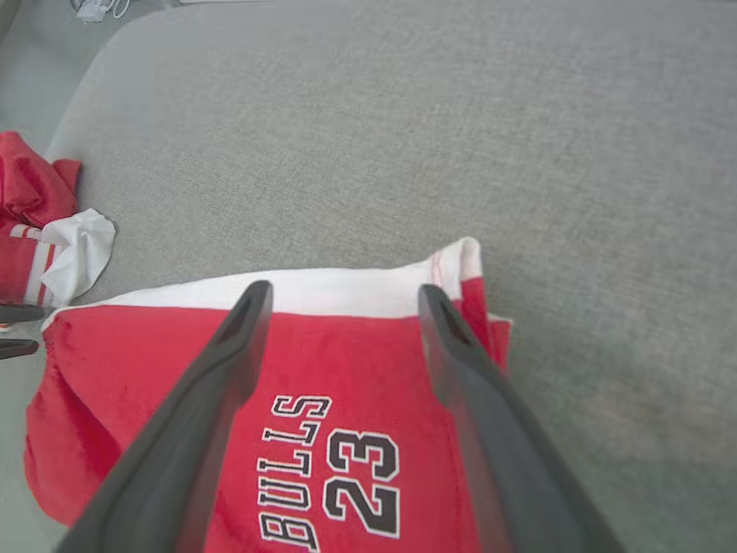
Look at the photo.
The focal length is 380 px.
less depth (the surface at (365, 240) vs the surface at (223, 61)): the surface at (365, 240)
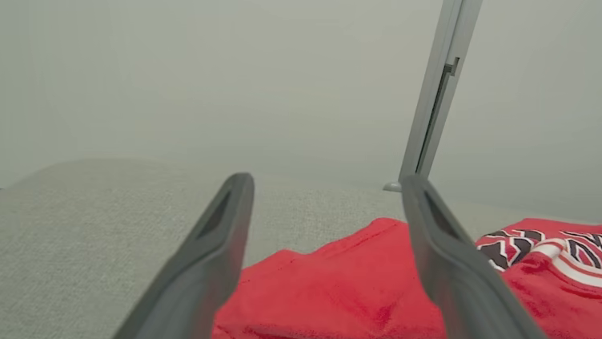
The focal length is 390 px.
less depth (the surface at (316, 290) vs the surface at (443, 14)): the surface at (316, 290)
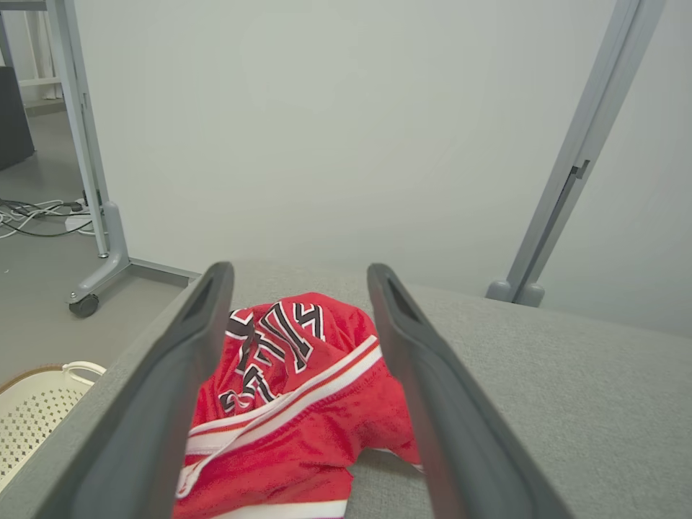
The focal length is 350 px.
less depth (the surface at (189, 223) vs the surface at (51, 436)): the surface at (51, 436)
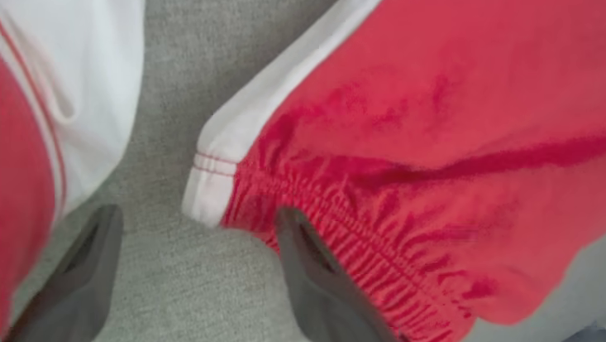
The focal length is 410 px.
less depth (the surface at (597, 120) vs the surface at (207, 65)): the surface at (207, 65)
